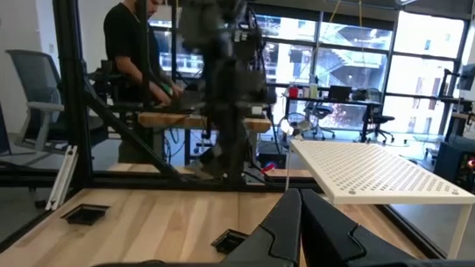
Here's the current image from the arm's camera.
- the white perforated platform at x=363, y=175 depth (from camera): 485 mm
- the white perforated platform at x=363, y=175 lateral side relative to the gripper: Right
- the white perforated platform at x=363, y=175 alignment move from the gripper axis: 132 mm right / 147 mm down
